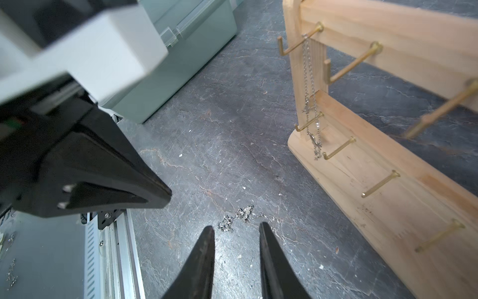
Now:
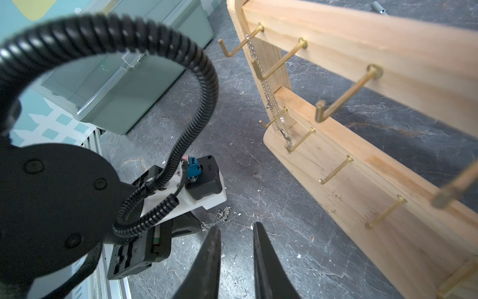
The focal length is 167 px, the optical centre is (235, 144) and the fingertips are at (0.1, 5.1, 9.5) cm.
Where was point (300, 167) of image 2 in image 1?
[327, 175]
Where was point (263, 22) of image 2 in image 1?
[324, 22]
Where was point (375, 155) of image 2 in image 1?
[429, 173]
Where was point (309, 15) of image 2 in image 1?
[391, 17]
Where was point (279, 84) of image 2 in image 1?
[317, 88]
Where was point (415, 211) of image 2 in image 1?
[471, 238]
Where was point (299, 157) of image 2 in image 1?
[327, 165]
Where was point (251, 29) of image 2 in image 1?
[304, 28]
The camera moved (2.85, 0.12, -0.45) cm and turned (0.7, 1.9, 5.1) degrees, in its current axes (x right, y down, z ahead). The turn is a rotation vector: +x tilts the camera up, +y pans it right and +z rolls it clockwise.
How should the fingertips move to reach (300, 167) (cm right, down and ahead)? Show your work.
Same point in image 1: (327, 175)
Lens distortion: small
Corrected for the turn = (327, 175) rotated by (-0.7, -1.9, -5.1) degrees = (323, 169)
Shift in x = 323 - 300 = 23 px
Pixels from centre = 323 - 235 = 88 px
Depth = (focal length * move right - pixels from centre * move ahead) / shift = (167 * 2.85 - 88 * (-0.45)) / 23 = (475.95 - (-39.6)) / 23 = 515.55 / 23 = 22.4 cm
Right of the camera ~ 8.8 cm
Down from the camera ~ 2.8 cm
Offset = (right, down, depth) - fingertips = (8.8, 2.8, 22.4) - (0.1, 5.1, 9.5) = (8.7, -2.3, 12.9) cm
Between the fingers? no
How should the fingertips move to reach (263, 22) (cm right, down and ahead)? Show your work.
Same point in image 1: (324, 22)
Lens distortion: small
Corrected for the turn = (324, 22) rotated by (-0.7, -1.9, -5.1) degrees = (306, 20)
Shift in x = 306 - 263 = 43 px
Pixels from centre = 306 - 235 = 71 px
Depth = (focal length * move right - pixels from centre * move ahead) / shift = (167 * 2.85 - 71 * (-0.45)) / 43 = (475.95 - (-31.95)) / 43 = 507.9 / 43 = 11.8 cm
Right of the camera ~ 2.0 cm
Down from the camera ~ -8.0 cm
Offset = (right, down, depth) - fingertips = (2.0, -8.0, 11.8) - (0.1, 5.1, 9.5) = (1.9, -13.1, 2.3) cm
Between the fingers? no
